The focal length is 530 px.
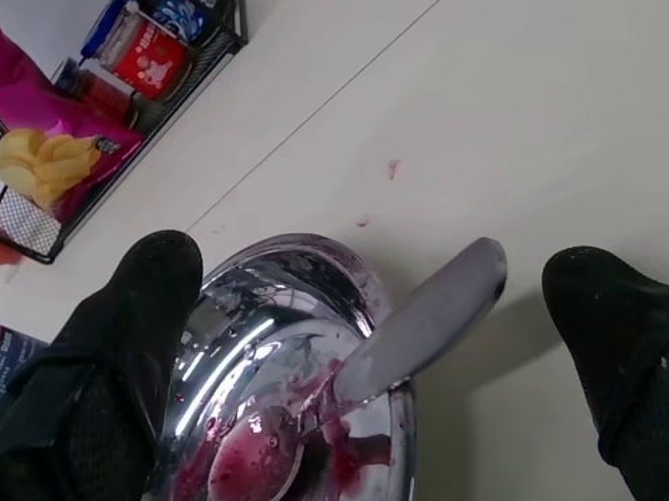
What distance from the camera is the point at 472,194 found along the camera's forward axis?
0.153 meters

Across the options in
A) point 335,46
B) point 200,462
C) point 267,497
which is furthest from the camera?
point 335,46

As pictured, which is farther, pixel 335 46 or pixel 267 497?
pixel 335 46

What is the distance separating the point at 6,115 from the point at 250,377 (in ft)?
1.214

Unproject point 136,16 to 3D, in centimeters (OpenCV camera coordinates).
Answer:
(-16.7, -19.8, 43.1)

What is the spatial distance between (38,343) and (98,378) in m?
0.262

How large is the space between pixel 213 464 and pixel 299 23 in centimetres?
27.1

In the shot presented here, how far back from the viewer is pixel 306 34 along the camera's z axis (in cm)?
31.6

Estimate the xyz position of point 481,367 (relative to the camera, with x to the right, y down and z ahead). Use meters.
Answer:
(0.034, 0.027, 0.124)

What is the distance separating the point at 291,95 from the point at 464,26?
112 millimetres

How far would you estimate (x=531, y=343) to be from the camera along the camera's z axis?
0.118m

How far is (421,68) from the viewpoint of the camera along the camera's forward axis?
208 millimetres

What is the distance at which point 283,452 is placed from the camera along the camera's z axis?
0.500 ft

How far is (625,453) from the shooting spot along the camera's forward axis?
0.257 ft

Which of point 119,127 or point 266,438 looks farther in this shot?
point 119,127

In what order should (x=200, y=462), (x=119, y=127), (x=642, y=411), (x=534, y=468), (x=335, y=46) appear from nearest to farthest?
(x=642, y=411) < (x=534, y=468) < (x=200, y=462) < (x=335, y=46) < (x=119, y=127)

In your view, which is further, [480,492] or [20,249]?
[20,249]

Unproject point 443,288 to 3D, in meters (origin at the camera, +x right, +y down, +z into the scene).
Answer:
(0.022, 0.008, 0.107)

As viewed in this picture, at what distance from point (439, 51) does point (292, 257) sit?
104 mm

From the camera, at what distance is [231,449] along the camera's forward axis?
16.6 cm

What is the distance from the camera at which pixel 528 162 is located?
14.5 cm

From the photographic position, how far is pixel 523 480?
0.105 m
